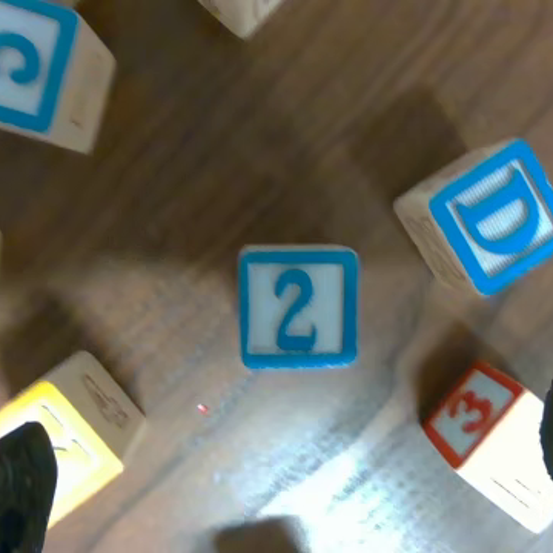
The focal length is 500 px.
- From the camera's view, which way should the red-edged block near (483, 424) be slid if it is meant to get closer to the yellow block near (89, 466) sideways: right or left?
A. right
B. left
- B. left
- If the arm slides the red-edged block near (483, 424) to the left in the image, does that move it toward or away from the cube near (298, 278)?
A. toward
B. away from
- A. toward
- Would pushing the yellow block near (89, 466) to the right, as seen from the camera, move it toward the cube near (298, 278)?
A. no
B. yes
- B. yes
